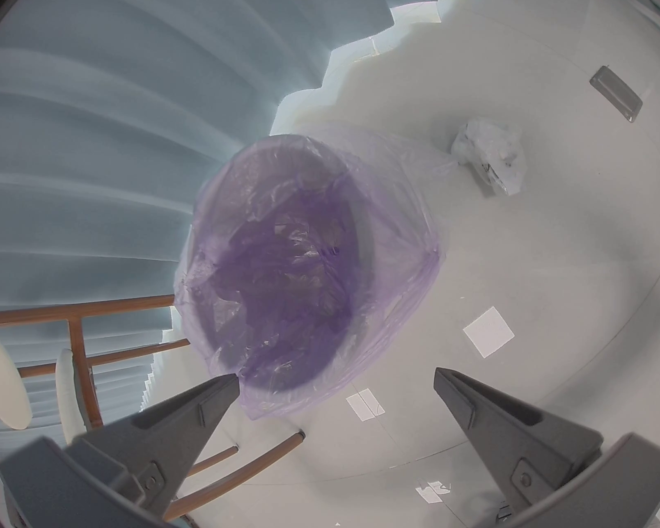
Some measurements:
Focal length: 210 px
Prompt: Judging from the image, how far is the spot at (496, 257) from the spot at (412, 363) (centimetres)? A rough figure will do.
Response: roughly 22 centimetres

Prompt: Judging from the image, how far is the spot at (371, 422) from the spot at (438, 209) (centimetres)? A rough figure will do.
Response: roughly 41 centimetres

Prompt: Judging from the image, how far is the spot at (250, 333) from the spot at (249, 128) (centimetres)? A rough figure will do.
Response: roughly 44 centimetres

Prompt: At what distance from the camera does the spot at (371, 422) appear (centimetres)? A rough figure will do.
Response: roughly 34 centimetres

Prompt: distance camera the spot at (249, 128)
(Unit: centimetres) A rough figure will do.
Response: roughly 41 centimetres

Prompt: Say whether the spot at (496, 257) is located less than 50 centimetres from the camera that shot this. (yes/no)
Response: yes

